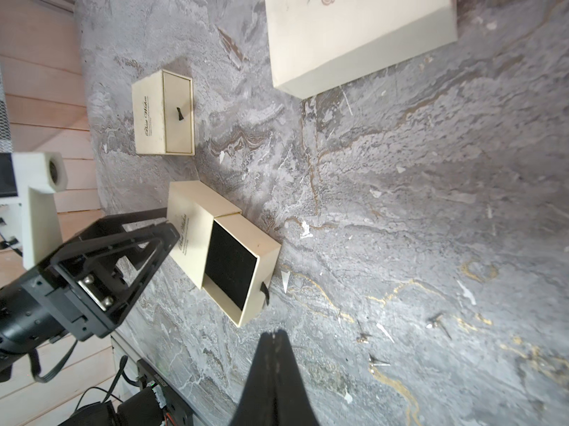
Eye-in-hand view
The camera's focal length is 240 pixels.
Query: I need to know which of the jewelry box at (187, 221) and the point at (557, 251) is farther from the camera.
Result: the jewelry box at (187, 221)
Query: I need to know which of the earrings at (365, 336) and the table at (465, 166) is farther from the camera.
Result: the earrings
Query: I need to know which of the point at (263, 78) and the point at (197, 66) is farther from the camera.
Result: the point at (197, 66)
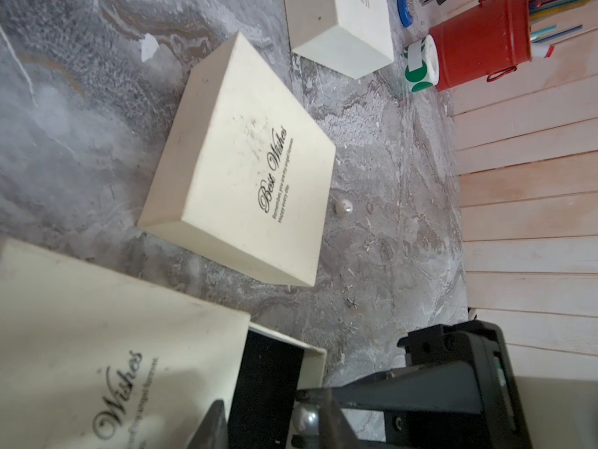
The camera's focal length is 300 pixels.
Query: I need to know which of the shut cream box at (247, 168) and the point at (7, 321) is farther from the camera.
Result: the shut cream box at (247, 168)
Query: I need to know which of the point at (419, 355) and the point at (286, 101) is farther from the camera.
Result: the point at (419, 355)
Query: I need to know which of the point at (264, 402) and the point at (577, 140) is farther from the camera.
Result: the point at (577, 140)
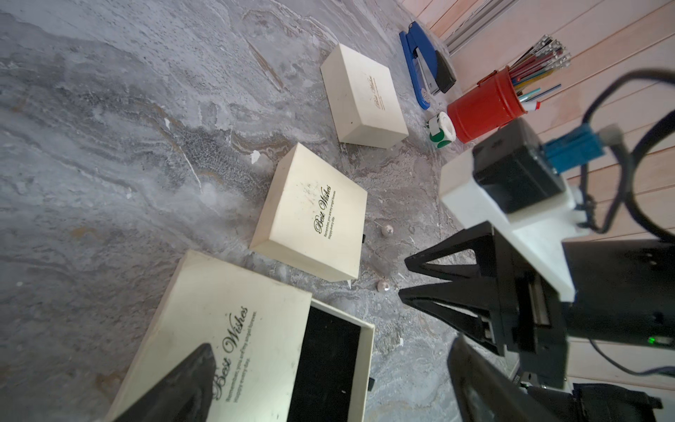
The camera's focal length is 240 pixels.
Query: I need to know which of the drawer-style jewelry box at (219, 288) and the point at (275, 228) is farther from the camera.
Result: the point at (275, 228)
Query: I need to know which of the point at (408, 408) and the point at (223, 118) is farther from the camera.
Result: the point at (408, 408)
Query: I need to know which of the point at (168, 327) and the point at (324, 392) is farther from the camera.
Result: the point at (324, 392)
